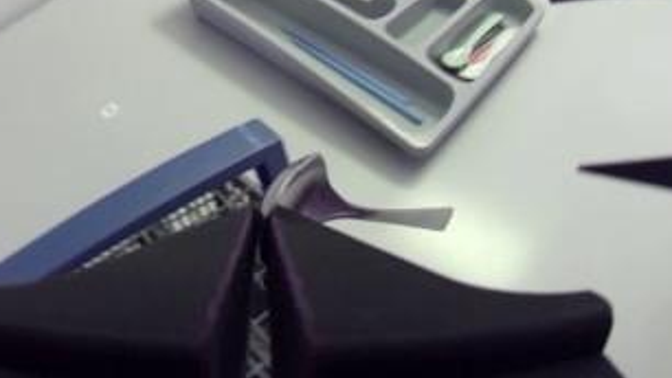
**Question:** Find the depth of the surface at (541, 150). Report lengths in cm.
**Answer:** 45.3 centimeters

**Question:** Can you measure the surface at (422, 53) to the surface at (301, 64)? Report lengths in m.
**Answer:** 0.119 meters

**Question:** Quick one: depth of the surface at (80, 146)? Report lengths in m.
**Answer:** 0.445 meters

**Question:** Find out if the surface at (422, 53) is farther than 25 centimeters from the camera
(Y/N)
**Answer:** Y

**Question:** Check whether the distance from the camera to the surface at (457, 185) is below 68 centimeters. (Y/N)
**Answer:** Y

